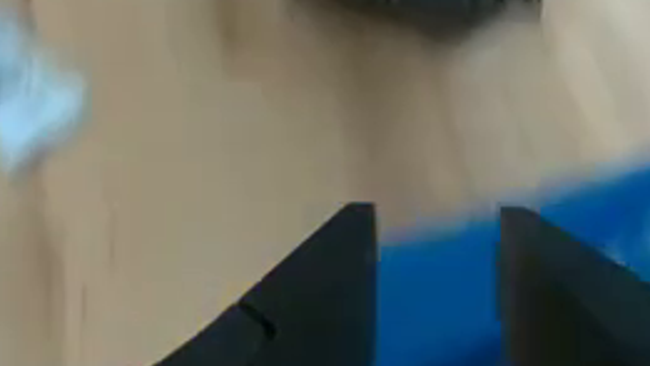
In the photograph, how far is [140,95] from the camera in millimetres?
313

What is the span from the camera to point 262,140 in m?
0.318

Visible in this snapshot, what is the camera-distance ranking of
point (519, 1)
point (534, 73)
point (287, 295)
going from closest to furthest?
point (287, 295) → point (519, 1) → point (534, 73)

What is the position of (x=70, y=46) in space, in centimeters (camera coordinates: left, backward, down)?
(9.7, -31.4, -5.3)

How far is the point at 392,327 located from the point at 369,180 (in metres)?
0.059

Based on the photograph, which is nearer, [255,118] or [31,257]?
[31,257]

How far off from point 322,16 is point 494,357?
158 millimetres

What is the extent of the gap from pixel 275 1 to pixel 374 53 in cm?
4.9

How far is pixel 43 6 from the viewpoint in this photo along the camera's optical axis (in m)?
0.318

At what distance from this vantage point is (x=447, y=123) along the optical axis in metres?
0.343

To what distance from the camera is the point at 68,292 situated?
10.97 inches

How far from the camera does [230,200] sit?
1.002ft

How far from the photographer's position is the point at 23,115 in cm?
29.4

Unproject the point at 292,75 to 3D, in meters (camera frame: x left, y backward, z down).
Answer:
(0.013, -0.333, -0.045)

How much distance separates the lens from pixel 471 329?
0.305m

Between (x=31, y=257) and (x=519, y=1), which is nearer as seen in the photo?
(x=31, y=257)

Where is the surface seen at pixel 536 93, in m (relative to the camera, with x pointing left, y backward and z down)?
(-0.097, -0.361, -0.041)

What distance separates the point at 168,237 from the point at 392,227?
85 mm

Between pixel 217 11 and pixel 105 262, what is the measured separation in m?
0.115

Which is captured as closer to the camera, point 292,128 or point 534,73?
point 292,128

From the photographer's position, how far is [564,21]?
1.259ft

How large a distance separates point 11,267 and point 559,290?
0.235m

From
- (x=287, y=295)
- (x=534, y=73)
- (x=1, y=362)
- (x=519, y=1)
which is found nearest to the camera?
(x=287, y=295)
